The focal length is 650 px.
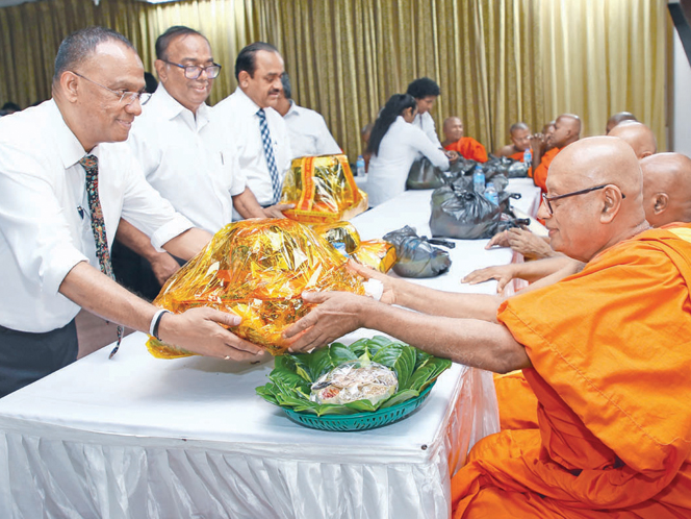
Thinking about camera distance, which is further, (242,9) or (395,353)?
(242,9)

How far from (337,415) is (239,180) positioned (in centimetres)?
202

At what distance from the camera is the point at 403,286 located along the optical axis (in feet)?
5.42

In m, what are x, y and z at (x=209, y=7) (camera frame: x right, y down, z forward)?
(-1.90, -3.52, 9.03)

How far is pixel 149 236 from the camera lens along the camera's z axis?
6.34ft

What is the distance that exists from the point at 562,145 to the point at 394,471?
3789 millimetres

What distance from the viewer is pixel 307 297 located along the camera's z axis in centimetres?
124

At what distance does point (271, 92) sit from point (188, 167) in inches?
34.8

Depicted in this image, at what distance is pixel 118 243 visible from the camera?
9.74 ft

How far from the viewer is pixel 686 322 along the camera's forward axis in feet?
3.52

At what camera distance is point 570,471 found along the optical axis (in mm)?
1254

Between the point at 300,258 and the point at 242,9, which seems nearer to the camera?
the point at 300,258

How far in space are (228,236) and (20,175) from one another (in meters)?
0.45

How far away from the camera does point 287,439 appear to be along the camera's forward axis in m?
1.10

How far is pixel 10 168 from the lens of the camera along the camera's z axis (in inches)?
51.8

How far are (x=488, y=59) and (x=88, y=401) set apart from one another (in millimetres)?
7683

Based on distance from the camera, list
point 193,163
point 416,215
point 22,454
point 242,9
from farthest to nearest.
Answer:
point 242,9 → point 416,215 → point 193,163 → point 22,454

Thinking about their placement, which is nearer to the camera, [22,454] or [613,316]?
[613,316]

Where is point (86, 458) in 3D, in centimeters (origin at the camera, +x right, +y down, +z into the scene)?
(-50, 38, 123)

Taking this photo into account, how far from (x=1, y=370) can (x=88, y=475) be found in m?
0.48

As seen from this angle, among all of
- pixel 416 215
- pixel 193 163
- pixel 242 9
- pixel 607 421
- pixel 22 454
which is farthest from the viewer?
pixel 242 9

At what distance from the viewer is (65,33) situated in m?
9.04

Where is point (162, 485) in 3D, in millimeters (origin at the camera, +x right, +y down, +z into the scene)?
(-349, 430, 1227)
